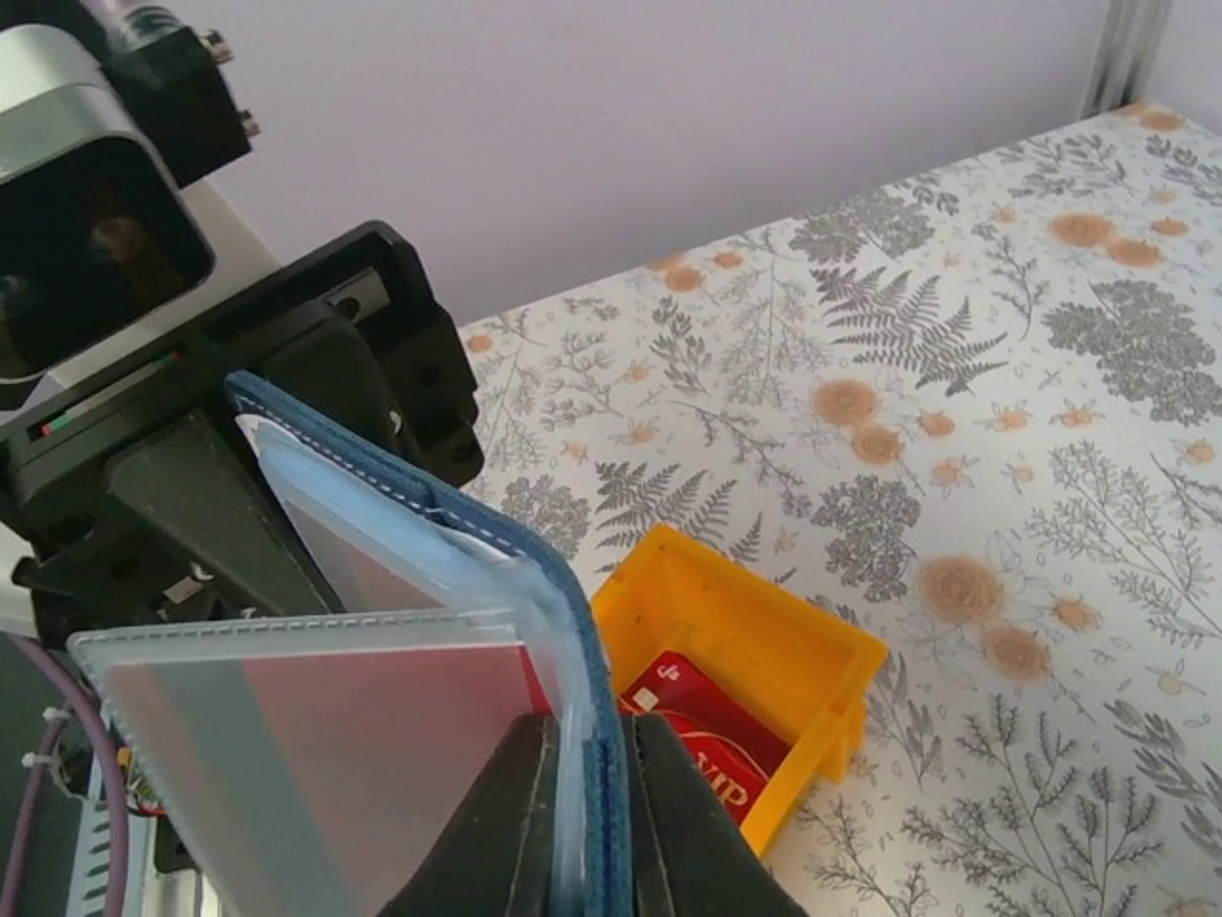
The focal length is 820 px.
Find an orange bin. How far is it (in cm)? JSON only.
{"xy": [678, 602], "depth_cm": 40.7}
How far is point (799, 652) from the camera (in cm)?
36.3
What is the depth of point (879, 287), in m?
0.59
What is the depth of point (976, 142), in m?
0.71
